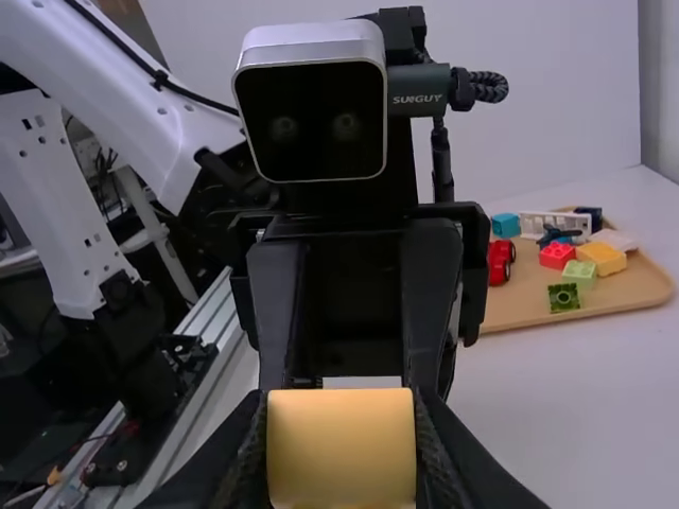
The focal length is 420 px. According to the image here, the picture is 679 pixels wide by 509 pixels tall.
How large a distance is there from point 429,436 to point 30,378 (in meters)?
1.544

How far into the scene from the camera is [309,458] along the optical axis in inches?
3.31

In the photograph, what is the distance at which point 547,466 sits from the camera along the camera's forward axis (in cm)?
32.5

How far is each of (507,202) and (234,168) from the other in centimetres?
64.4

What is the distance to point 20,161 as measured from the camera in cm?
32.0

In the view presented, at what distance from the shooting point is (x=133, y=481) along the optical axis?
402 mm

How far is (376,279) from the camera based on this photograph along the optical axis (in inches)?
6.15

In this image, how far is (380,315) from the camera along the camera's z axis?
164 millimetres

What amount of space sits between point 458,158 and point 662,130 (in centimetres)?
33.4

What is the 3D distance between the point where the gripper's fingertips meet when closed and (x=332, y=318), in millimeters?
72

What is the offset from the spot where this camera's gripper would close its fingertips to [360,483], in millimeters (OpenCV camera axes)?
(3, 10, -12)

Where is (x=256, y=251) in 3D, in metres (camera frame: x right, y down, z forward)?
(-0.030, -0.003, 0.146)

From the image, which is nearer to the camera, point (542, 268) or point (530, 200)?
point (542, 268)

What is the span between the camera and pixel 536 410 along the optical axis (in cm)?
37.0

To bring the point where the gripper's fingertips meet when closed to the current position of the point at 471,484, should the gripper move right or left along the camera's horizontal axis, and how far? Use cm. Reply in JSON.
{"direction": "right", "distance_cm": 1.7}

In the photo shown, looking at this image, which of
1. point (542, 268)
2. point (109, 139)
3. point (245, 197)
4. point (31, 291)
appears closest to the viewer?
point (245, 197)

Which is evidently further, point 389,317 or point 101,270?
point 101,270

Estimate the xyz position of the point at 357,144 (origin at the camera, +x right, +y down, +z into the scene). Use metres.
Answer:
(0.005, -0.036, 0.131)

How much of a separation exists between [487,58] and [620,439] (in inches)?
23.84

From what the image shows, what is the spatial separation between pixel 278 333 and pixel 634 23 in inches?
32.04

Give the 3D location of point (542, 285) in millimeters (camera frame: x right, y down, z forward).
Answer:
(253, 33, 520)

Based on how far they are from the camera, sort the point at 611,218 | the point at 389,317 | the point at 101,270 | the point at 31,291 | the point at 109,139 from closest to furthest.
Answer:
the point at 389,317 < the point at 109,139 < the point at 101,270 < the point at 611,218 < the point at 31,291

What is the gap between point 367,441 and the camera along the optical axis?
8.4 cm

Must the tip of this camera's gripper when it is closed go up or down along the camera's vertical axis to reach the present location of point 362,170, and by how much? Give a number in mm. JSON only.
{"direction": "up", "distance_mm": 65}

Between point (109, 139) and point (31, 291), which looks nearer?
point (109, 139)

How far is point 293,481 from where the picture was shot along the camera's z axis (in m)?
0.084

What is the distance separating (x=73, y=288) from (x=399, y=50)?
0.372 metres
